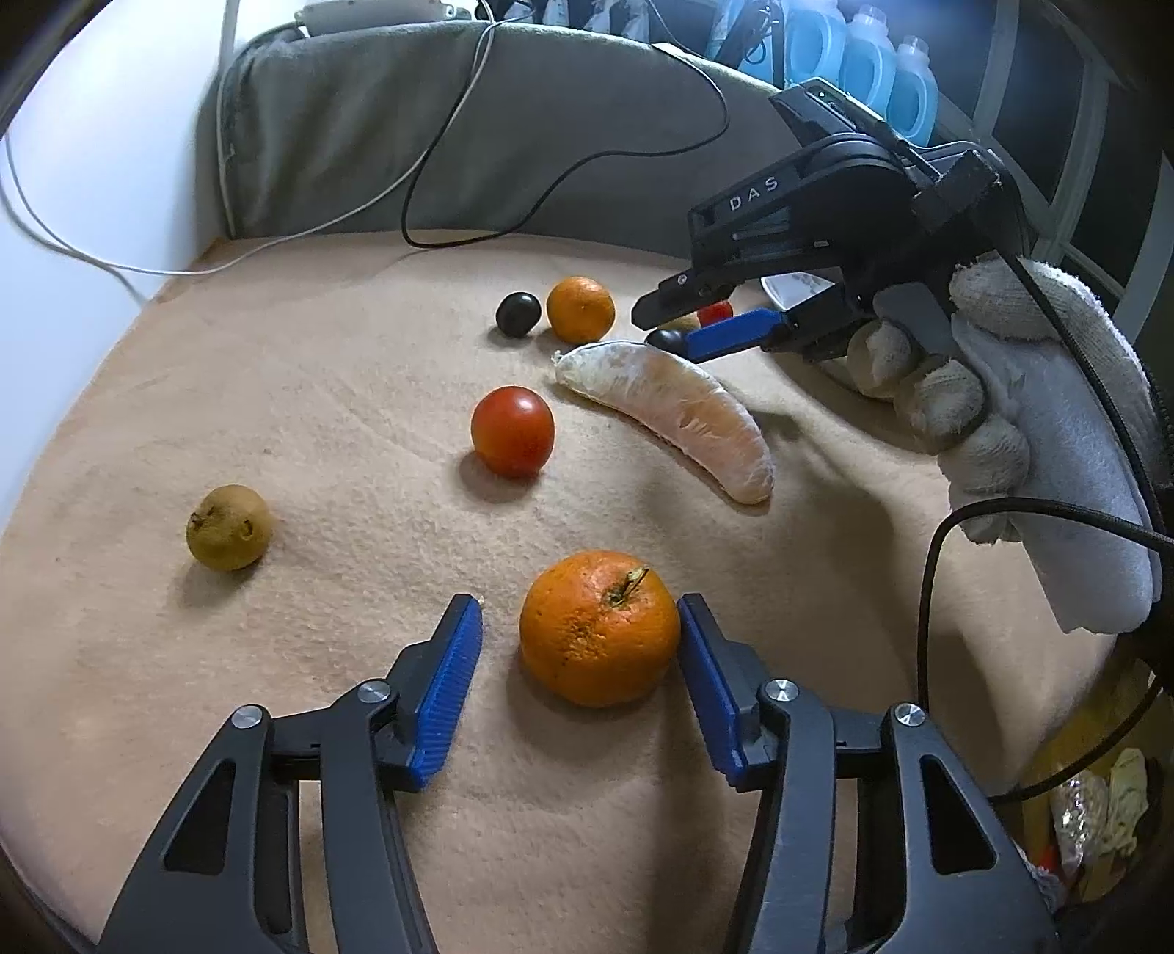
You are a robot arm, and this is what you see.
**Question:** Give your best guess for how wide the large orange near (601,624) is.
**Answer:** 3.8 cm.

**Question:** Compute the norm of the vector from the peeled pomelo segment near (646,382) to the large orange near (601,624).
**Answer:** 12.3 cm.

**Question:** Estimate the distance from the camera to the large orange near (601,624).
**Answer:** 9.8 cm.

